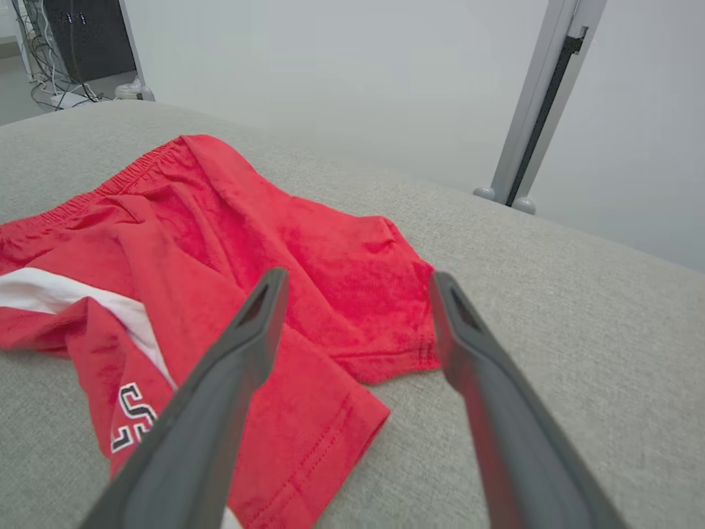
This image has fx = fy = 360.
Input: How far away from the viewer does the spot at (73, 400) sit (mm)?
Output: ~179 mm.
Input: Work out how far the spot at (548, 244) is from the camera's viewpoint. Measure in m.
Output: ~0.309 m.
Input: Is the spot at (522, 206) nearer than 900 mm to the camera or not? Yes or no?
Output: Yes.
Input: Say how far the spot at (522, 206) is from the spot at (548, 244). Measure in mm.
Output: ~348 mm.
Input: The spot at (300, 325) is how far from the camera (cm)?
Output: ~19.3 cm.
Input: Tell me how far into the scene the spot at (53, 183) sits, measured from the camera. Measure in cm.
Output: ~32.9 cm.
